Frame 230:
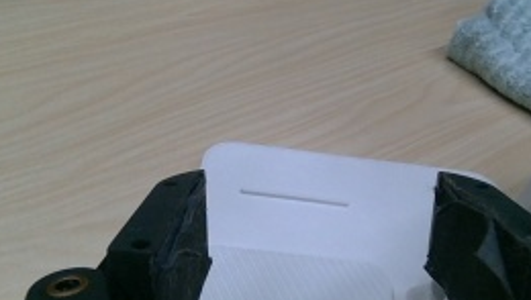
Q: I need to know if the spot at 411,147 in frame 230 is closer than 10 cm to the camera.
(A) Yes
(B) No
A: B
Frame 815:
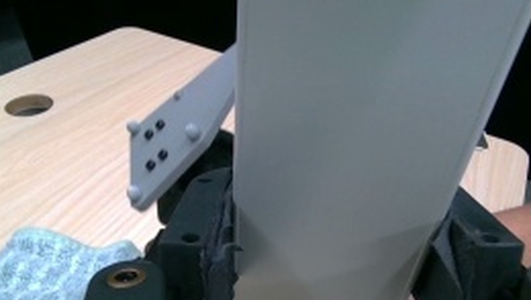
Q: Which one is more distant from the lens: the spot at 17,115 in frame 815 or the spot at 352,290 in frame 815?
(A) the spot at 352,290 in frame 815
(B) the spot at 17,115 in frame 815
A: B
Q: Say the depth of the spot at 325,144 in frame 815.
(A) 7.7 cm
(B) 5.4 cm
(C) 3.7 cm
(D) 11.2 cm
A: A
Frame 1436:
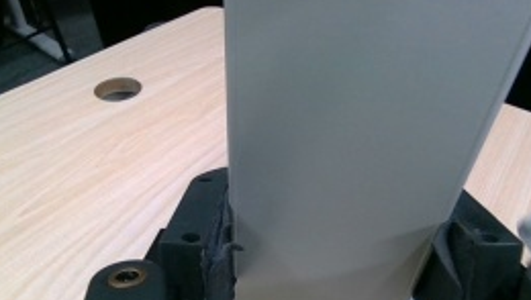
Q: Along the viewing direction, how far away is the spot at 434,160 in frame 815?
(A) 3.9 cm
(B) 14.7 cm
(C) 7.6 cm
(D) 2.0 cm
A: C
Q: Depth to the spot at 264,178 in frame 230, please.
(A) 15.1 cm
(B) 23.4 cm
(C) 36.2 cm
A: B
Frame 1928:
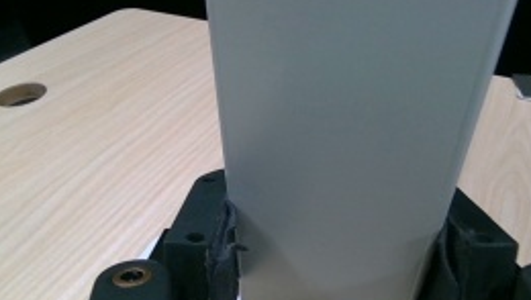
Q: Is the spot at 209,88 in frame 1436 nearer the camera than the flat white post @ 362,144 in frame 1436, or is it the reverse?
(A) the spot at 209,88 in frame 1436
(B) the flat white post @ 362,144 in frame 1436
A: B
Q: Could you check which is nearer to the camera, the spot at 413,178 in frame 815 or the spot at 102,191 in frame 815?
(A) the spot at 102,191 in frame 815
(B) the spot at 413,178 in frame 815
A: B
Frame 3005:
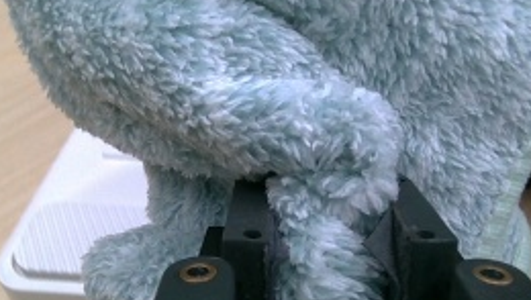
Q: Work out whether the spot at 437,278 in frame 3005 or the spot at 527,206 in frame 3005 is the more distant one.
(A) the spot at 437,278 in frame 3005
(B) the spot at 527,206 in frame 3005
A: B
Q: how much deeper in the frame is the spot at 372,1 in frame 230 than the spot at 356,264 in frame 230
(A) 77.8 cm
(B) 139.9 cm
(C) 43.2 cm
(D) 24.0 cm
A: D
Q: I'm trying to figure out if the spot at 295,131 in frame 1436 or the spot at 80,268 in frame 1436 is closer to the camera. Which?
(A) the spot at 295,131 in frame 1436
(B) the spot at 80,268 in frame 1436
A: A
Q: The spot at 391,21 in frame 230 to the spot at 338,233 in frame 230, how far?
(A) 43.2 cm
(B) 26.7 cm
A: B
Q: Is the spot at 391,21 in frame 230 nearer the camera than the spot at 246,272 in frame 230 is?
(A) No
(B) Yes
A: A
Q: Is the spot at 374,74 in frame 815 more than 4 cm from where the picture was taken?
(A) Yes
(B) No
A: A
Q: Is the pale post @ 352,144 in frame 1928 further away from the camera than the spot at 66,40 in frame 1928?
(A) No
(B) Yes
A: A
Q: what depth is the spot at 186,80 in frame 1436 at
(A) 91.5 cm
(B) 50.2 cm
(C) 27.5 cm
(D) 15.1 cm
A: B
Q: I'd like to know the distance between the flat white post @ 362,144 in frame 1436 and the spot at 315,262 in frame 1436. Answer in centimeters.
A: 3.0 cm
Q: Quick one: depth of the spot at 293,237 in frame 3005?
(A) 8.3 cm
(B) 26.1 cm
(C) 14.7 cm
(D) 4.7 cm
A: A
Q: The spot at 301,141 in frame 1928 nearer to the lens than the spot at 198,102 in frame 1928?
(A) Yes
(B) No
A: A
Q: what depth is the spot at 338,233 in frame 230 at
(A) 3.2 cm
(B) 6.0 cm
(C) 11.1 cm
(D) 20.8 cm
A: D
